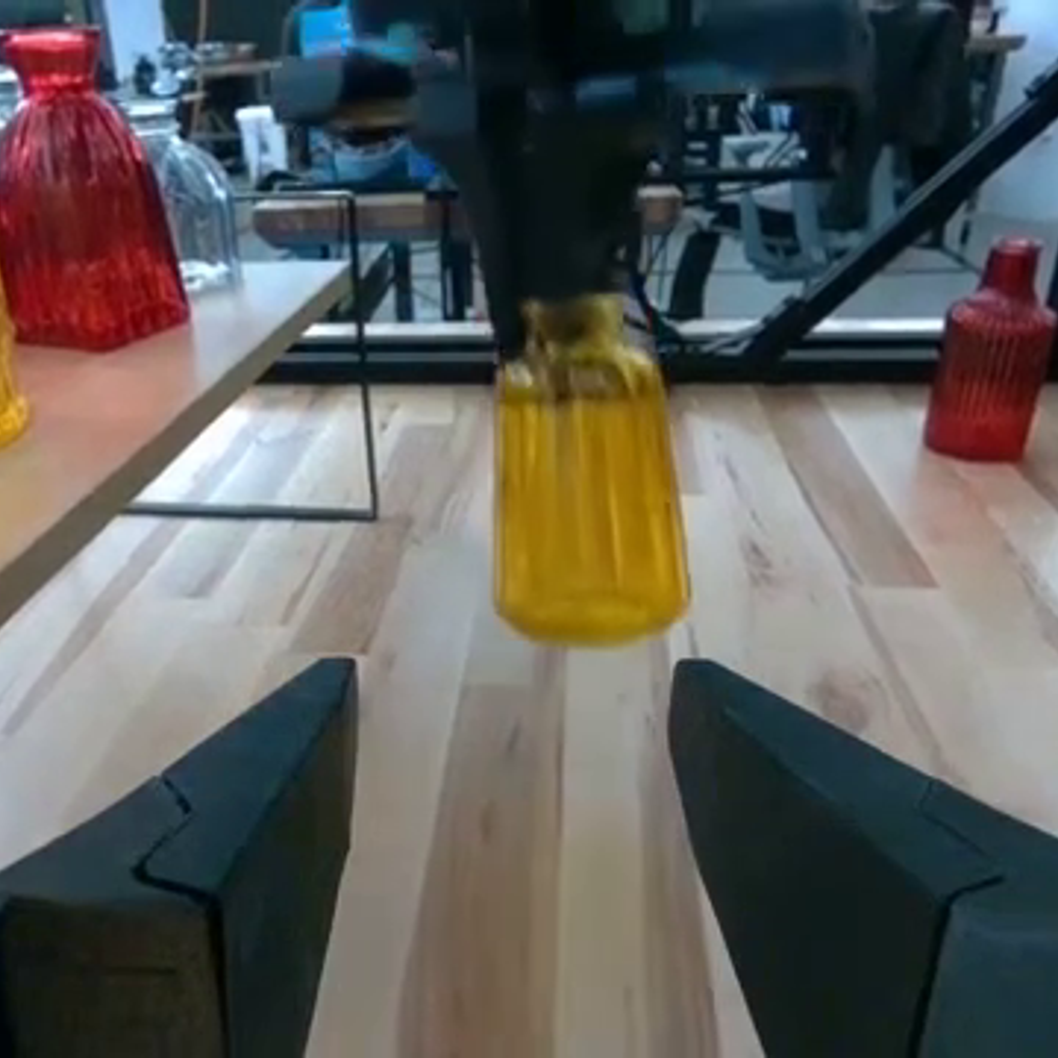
Rotating the picture 90 degrees counterclockwise, which would sit farther left, the red fluted vase at pixel [83, 201] or the hanging vase at pixel [589, 489]? Answer in JSON.
Answer: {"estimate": "the red fluted vase"}
To slide the hanging vase at pixel [589, 489] horizontally in the image until it touches the red fluted vase at pixel [83, 201], which way does the hanging vase at pixel [589, 489] move, right or left? Answer in JSON.
Answer: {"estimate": "left"}
Sweeping a ruler's edge bottom-to-top across the picture, which object does it meet first, the hanging vase at pixel [589, 489] or the red fluted vase at pixel [83, 201]? Answer in JSON.
Answer: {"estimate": "the hanging vase"}
When the red fluted vase at pixel [83, 201] is dragged toward the photo's centre, which side of it trails, left or right? Answer in JSON.
Answer: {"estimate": "left"}
